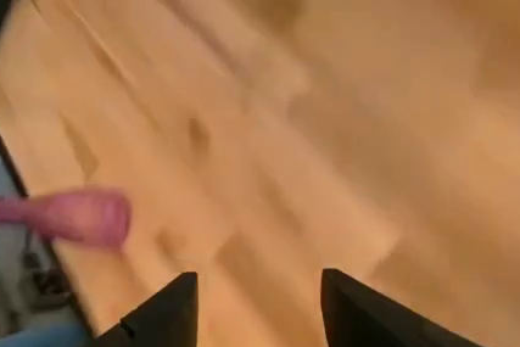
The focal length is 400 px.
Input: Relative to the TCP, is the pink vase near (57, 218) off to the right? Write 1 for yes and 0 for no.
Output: 0
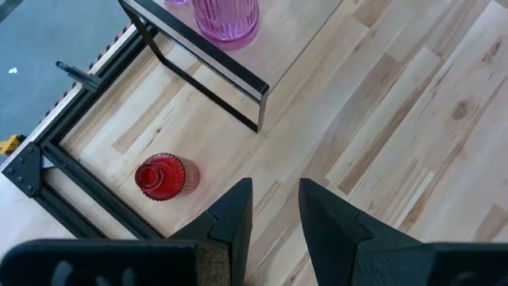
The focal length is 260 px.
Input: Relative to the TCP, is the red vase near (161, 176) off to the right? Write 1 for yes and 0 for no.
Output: 0
